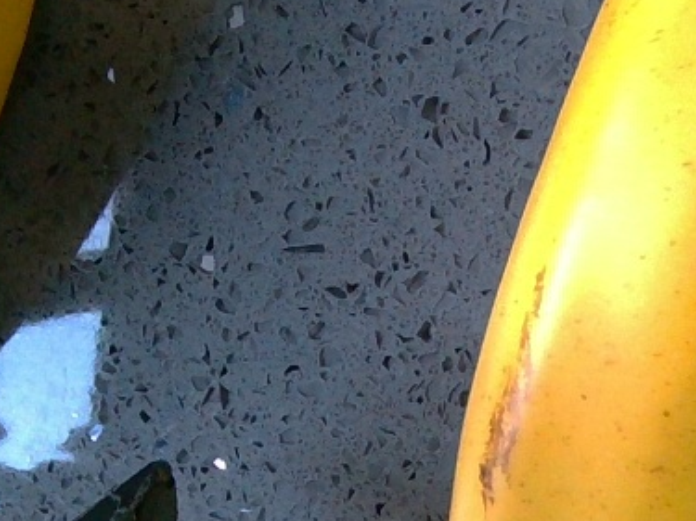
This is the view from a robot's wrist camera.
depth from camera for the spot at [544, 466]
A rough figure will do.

3 inches

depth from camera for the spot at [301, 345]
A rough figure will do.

4 inches

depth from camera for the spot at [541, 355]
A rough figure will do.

3 inches

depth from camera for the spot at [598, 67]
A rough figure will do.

3 inches

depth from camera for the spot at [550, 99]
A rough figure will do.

4 inches

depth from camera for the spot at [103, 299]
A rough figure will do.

5 inches

